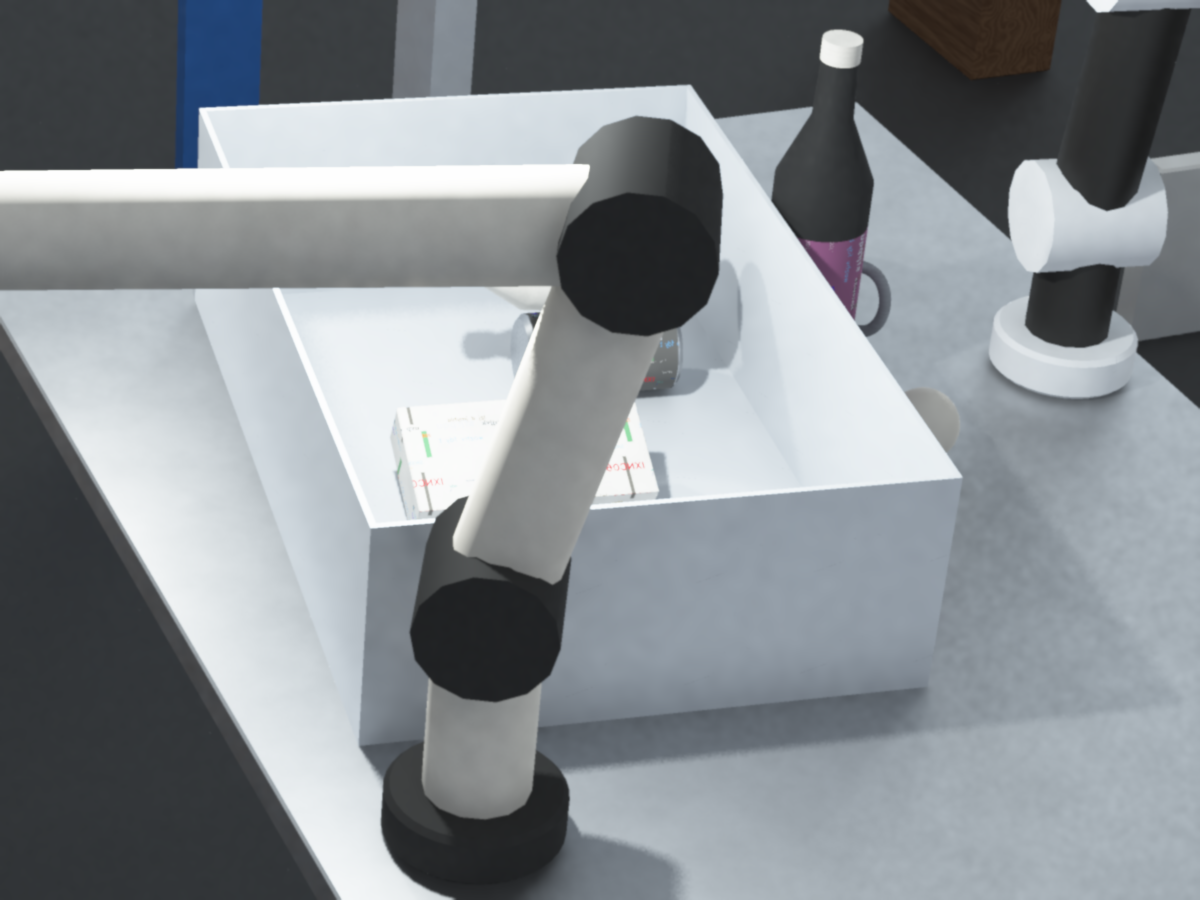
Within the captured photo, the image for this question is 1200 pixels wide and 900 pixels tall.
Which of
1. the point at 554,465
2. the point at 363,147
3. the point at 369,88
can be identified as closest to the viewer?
the point at 554,465

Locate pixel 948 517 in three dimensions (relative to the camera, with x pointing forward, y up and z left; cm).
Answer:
(218.0, -4.5, -23.2)

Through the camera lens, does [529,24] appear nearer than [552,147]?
No

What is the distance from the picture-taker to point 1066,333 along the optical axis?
260.3 cm

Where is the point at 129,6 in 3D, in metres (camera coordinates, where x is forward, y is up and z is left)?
(5.313, 0.718, 0.762)

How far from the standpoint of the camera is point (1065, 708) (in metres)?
2.245

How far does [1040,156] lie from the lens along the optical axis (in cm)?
512.2

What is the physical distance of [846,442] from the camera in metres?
2.357

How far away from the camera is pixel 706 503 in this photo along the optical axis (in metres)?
2.117

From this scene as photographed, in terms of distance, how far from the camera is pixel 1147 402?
102.97 inches

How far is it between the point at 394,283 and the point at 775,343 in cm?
68.0

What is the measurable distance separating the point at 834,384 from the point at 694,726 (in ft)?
1.025

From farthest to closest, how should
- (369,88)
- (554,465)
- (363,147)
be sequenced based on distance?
(369,88) > (363,147) > (554,465)

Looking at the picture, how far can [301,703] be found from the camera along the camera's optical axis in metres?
2.176

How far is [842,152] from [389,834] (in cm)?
69.3

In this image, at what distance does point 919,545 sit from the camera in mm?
2185

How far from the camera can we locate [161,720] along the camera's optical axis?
12.095 feet

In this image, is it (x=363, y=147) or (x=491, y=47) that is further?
(x=491, y=47)

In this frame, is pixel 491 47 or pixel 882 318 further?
pixel 491 47

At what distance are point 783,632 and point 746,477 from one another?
288 mm

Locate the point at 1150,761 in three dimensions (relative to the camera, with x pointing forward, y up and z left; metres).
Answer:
(2.201, -0.209, -0.369)

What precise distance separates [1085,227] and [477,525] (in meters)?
0.784

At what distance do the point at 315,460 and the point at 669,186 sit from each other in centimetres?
49.2
